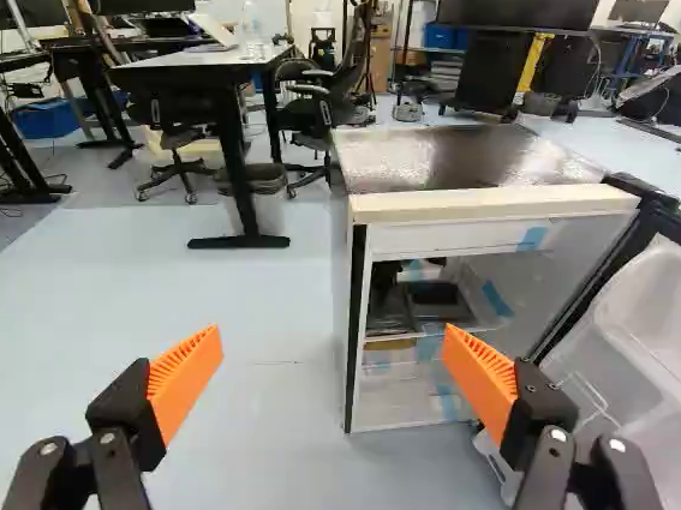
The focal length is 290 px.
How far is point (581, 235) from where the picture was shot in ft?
1.690

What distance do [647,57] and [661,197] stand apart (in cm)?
650.3

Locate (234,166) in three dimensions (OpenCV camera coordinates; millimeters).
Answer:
(-441, -370, 1205)

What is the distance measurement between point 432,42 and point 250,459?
4.799 meters

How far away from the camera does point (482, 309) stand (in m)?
0.802

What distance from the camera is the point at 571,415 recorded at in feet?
0.352

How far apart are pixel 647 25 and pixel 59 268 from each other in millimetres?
7751

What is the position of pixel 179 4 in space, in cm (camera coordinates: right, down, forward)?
(-89.1, -138.9, 159.2)

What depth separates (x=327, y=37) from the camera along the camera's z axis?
9.343 feet

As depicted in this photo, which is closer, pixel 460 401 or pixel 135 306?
pixel 460 401

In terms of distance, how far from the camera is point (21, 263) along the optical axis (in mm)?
1454

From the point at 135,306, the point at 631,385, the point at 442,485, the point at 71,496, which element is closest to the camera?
the point at 71,496

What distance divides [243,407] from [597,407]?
900mm

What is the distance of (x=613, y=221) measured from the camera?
459mm

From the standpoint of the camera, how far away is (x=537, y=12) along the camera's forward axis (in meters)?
2.758

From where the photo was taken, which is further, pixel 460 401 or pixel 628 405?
pixel 460 401

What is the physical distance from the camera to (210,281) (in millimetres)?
1362

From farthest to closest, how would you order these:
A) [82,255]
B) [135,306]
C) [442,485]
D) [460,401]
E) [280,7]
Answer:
[280,7] → [82,255] → [135,306] → [460,401] → [442,485]

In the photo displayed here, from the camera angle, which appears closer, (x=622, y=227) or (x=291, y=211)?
(x=622, y=227)

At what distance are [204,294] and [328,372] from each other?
0.688 m

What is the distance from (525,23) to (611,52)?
304.6 cm

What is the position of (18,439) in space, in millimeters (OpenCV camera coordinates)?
(-989, 567, 797)

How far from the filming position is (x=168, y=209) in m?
1.892
